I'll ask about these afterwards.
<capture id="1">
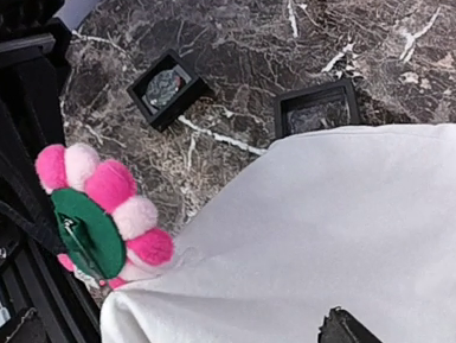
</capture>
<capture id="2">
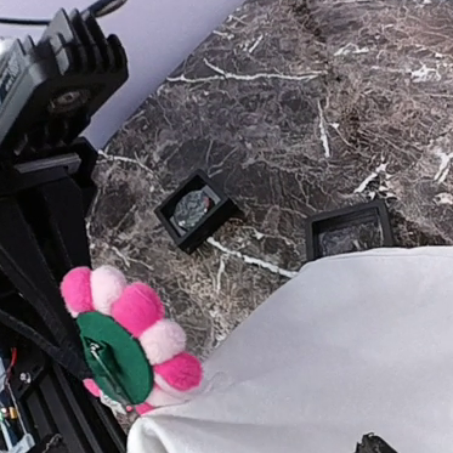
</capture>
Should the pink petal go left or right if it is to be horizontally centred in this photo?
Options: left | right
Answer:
right
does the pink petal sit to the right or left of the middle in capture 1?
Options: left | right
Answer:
left
